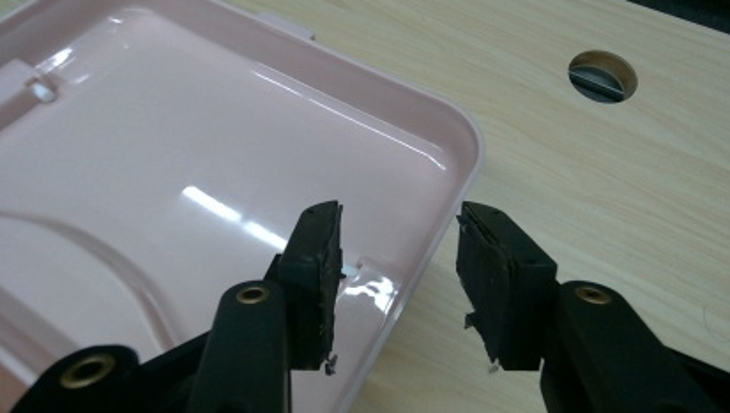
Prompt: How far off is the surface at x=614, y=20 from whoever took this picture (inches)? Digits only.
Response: 12.1

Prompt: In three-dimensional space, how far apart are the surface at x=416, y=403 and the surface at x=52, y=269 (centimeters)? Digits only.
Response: 17.9

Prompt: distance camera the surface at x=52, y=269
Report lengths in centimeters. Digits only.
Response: 13.6

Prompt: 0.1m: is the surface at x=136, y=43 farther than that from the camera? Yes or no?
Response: yes

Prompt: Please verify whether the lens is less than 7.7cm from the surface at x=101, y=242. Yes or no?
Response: no

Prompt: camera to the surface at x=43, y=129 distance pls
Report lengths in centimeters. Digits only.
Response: 17.4

